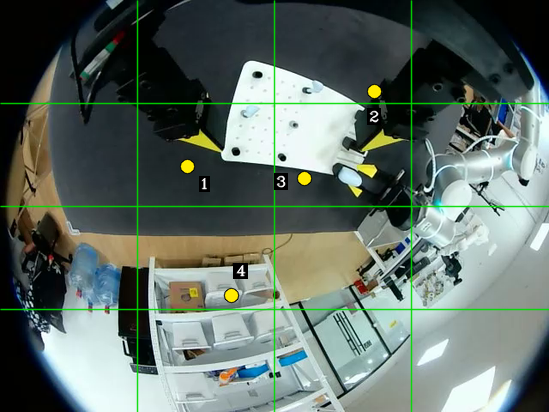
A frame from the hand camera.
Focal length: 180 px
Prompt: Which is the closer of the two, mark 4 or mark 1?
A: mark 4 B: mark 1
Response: B

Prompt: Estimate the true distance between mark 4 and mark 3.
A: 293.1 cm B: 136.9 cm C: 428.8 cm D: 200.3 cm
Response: B

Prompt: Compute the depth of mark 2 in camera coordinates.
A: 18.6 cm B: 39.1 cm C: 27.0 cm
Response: C

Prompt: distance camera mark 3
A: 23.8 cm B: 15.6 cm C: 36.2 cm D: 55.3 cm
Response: C

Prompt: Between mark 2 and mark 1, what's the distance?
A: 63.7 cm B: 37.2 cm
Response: B

